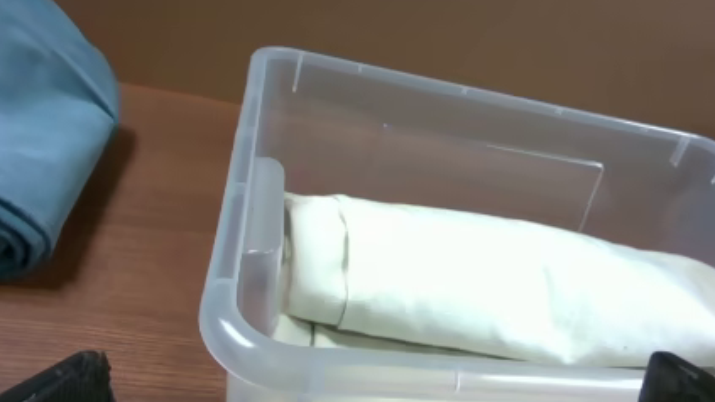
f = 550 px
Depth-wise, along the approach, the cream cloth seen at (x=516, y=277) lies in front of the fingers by 19.5 cm.
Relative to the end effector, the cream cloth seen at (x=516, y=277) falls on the right.
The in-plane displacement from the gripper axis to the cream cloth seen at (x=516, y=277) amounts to 8.0 cm to the right and 11.8 cm down.
